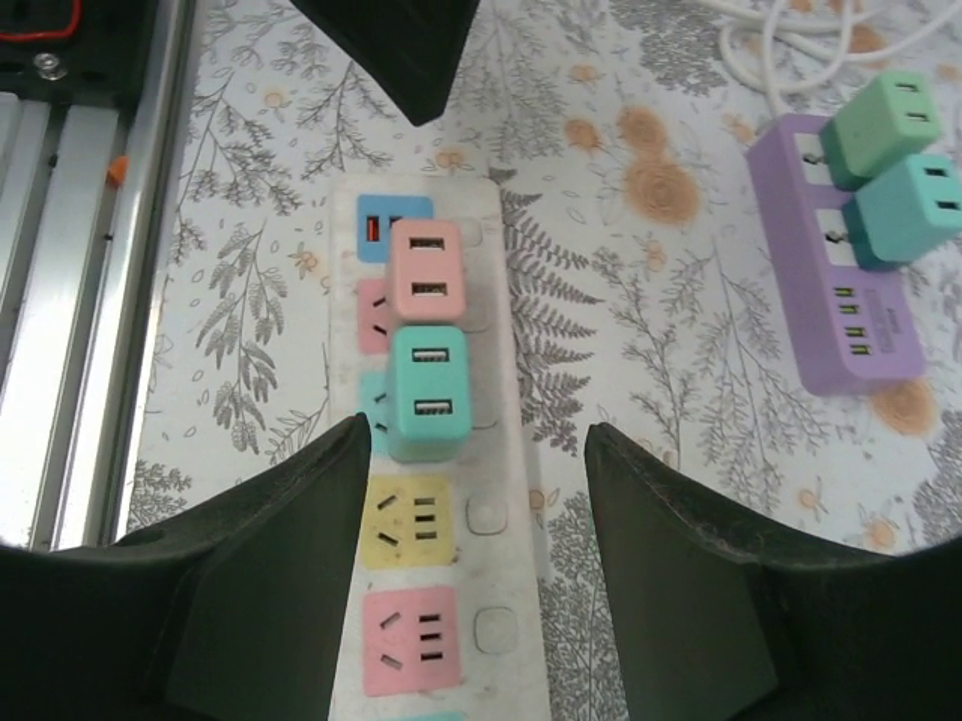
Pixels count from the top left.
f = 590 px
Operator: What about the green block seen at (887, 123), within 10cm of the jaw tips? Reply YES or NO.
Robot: NO.
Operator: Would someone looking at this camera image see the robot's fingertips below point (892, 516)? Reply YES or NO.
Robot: NO.
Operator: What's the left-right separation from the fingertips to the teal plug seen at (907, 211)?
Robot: 20.0cm right or so.
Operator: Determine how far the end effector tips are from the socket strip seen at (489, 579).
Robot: Something like 9.7cm.
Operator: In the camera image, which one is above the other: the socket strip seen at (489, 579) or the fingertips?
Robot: The fingertips appear above the socket strip seen at (489, 579) in the camera image.
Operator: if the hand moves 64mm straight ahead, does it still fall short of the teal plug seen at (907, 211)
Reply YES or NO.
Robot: YES.
